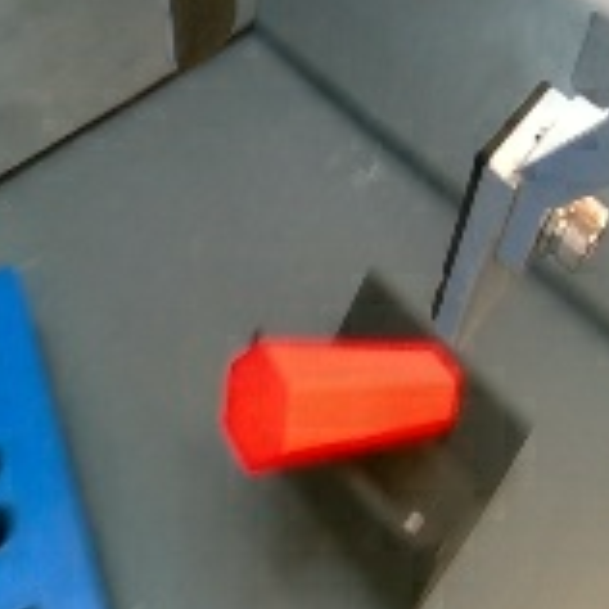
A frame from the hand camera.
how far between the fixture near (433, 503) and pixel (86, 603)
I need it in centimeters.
19.0 centimeters

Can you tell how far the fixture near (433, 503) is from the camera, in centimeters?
34.9 centimeters

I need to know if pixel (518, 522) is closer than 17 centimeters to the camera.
no

